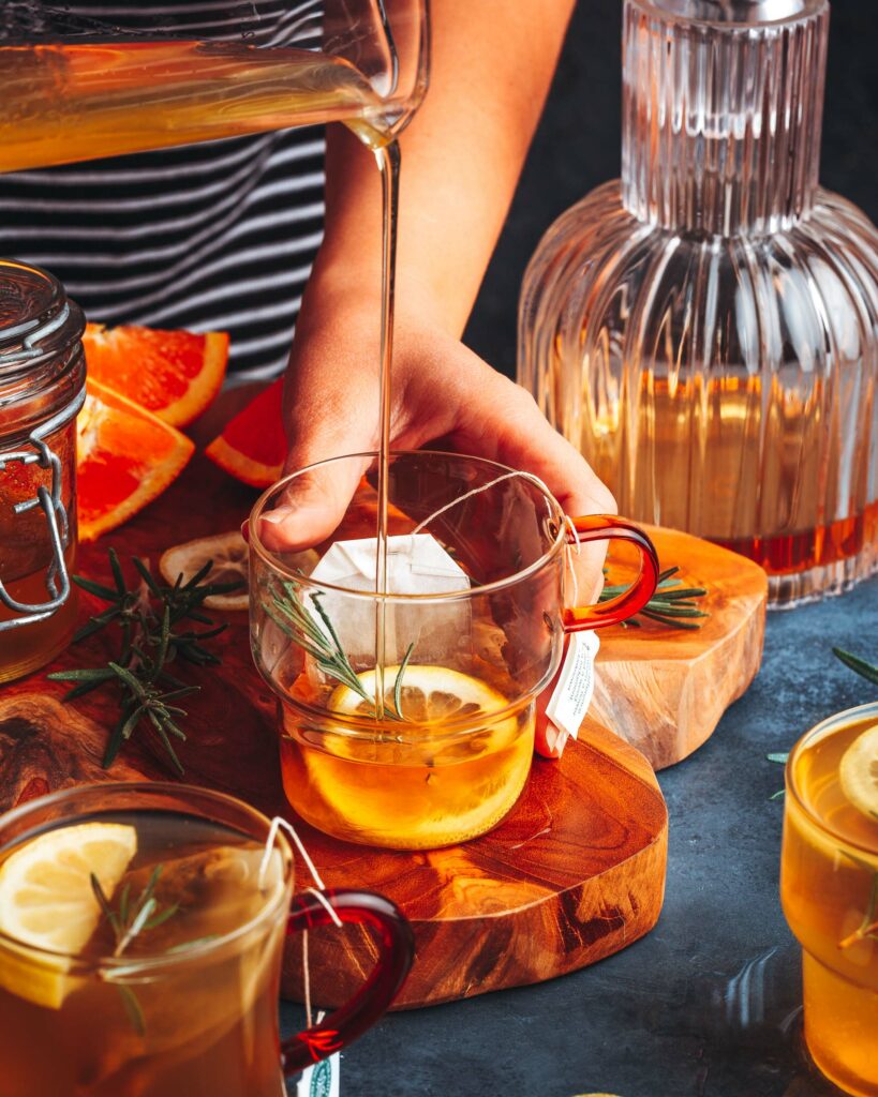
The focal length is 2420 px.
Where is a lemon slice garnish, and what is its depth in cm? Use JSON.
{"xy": [422, 694], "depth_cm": 67.4}
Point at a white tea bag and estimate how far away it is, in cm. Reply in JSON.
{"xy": [402, 580], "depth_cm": 70.4}
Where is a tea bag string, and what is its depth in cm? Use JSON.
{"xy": [312, 889], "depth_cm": 54.7}
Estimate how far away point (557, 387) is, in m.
0.893
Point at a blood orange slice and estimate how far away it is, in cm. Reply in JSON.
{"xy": [122, 460], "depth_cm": 85.5}
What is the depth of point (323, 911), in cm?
55.0
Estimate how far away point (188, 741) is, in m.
0.724
